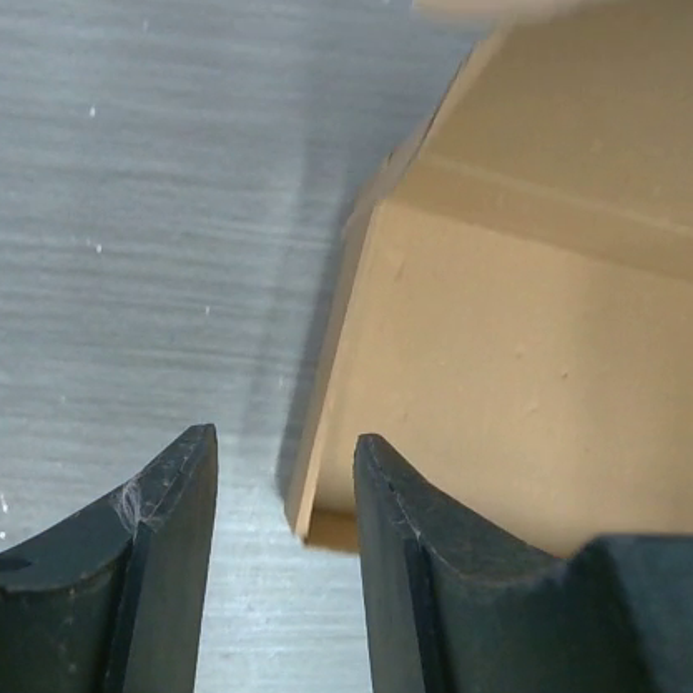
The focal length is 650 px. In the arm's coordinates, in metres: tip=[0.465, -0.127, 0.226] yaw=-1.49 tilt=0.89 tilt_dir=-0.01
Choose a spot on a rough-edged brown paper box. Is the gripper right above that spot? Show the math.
Rough-edged brown paper box: pixel (565, 258)
Spot straight below the gripper: (238, 392)
Error right in the picture ~ 0.187 m
Error up in the picture ~ 0.079 m
Picture right, in the arm's axes = (cos(yaw), sin(yaw)) = (cos(-1.49), sin(-1.49)) = (0.081, -0.997)
Picture up, in the arm's axes = (-sin(yaw), cos(yaw)) = (0.997, 0.081)
Move = error right * picture right + error up * picture up = 0.187 * (0.081, -0.997) + 0.079 * (0.997, 0.081) = (0.094, -0.180) m
Target = tip + move = (0.465, -0.127) + (0.094, -0.180) = (0.559, -0.307) m
Length of the move = sqrt(0.094**2 + (-0.180)**2) = 0.203 m
Lined up (within 0.02 m)? 0.203 >= 0.02, so no
